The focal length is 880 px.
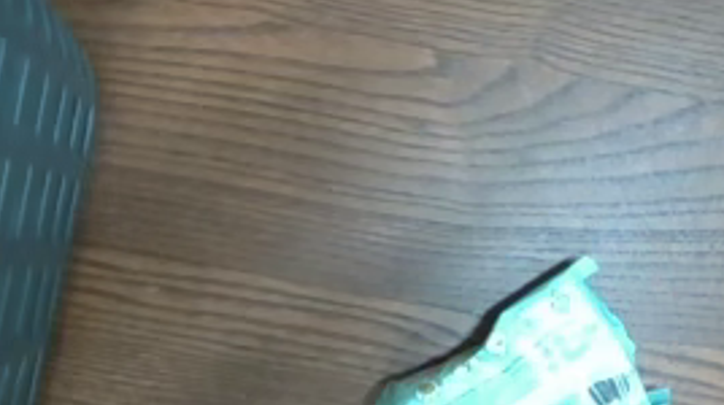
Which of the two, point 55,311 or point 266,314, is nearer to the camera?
point 55,311

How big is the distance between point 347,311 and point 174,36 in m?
0.156

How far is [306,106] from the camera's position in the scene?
0.425 meters

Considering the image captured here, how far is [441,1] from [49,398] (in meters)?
0.263

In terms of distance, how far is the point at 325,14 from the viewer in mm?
428

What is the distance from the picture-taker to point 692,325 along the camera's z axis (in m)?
0.411

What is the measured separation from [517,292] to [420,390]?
0.072m

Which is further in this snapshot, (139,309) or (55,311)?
(139,309)

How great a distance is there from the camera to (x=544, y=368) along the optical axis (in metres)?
0.388

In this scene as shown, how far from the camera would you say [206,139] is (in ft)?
1.394

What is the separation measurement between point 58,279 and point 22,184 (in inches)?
3.24

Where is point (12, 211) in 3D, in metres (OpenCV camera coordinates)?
(-0.115, 0.003, 0.300)

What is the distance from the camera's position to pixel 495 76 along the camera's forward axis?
423mm

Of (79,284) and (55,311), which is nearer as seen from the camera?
(55,311)

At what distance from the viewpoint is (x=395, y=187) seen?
1.379 feet

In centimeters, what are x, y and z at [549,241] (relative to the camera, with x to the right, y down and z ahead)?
(9.0, 1.9, 41.6)

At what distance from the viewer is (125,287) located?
42.1 cm

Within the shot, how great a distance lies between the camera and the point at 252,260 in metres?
0.420

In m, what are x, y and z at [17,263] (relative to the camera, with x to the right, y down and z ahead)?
(-0.120, 0.021, 0.316)

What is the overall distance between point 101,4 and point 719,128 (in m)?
0.307

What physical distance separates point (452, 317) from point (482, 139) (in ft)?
0.283
